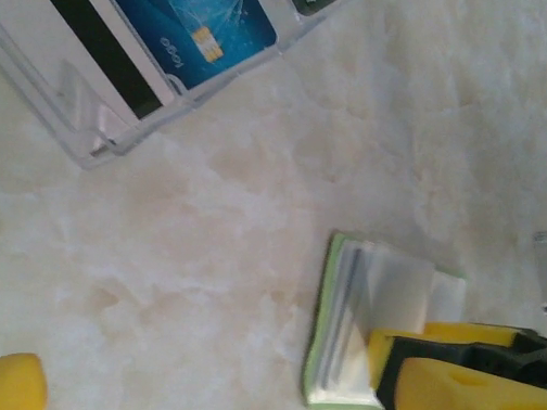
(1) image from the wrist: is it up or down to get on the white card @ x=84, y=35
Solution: Up.
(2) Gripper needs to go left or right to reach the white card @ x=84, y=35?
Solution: Left.
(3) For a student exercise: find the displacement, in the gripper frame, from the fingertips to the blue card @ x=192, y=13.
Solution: 1.0 cm to the left / 7.2 cm up / 8.6 cm forward.
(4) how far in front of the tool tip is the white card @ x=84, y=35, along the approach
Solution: Approximately 8.0 cm.
